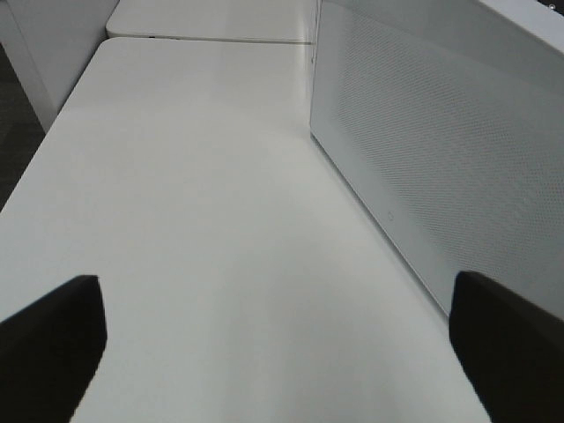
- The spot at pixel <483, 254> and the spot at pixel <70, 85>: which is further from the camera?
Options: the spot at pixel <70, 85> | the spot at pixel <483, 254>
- the spot at pixel <70, 85>
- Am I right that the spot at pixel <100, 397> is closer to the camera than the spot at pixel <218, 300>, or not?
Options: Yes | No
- Yes
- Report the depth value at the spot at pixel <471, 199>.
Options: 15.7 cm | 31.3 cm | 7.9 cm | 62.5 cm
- 31.3 cm
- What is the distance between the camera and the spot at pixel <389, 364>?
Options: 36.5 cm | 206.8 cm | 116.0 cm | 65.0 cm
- 36.5 cm
